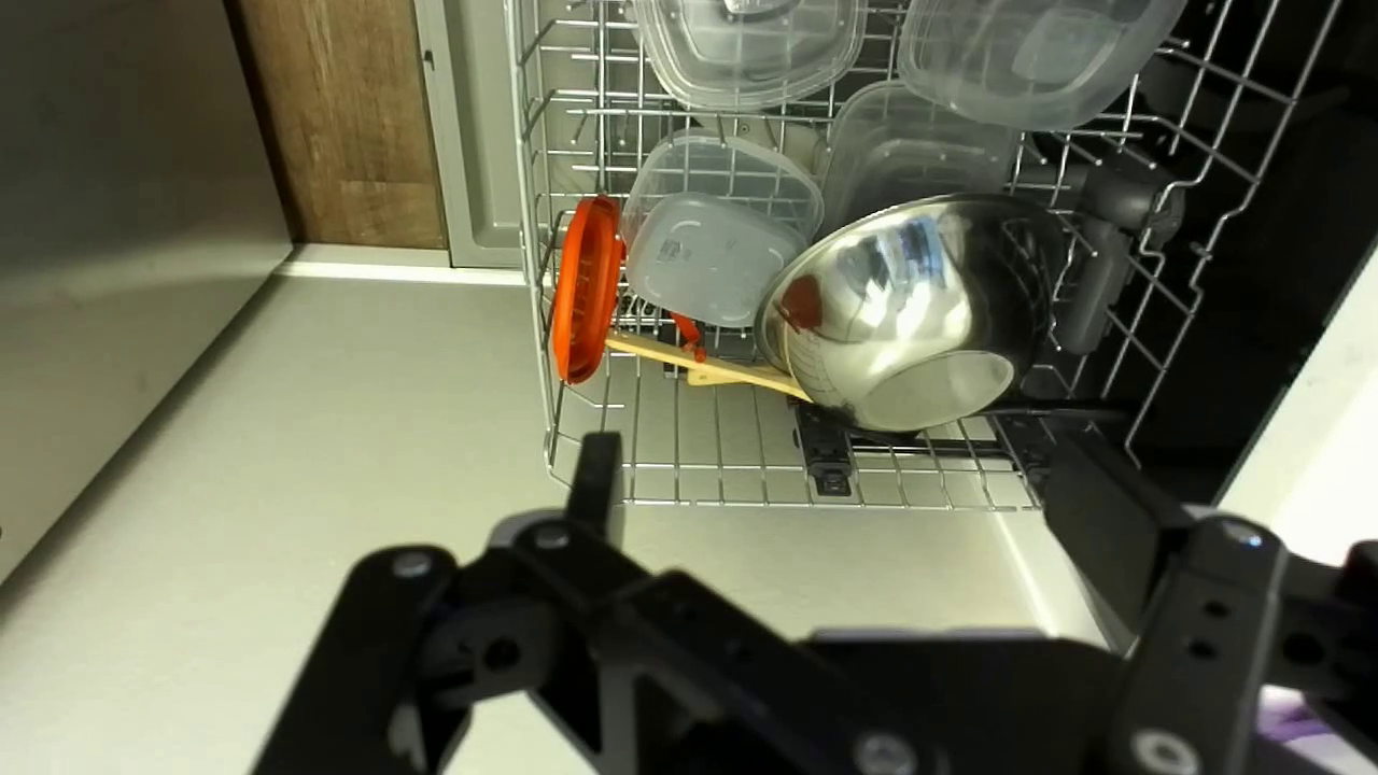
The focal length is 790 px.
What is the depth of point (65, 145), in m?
0.748
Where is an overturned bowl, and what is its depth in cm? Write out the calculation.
Position in the image: (910, 307)
Edges: (773, 363), (1060, 268)
Size in the image = √((1060 − 773)² + (363 − 268)²) = 302 px
Physical size ≈ 25.8 cm
Depth = focal length × physical size ÷ size in the image = 790 × 25.8 ÷ 302 = 67.5 cm
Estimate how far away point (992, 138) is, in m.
0.629
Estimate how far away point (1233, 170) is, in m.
0.593
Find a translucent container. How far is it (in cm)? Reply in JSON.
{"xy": [716, 273], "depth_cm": 67.5}
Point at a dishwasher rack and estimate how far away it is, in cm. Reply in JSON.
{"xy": [524, 173], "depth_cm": 55.6}
